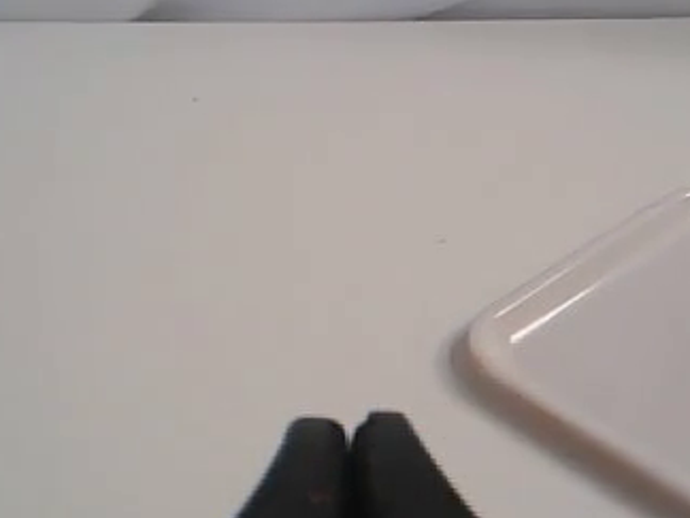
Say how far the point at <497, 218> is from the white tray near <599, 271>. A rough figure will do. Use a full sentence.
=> In the real scene, the point at <497, 218> and the white tray near <599, 271> are separated by 61 mm, point to point.
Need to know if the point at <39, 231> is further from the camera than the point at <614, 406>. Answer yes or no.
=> yes
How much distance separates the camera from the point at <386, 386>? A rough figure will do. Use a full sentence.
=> The point at <386, 386> has a depth from the camera of 402 mm.
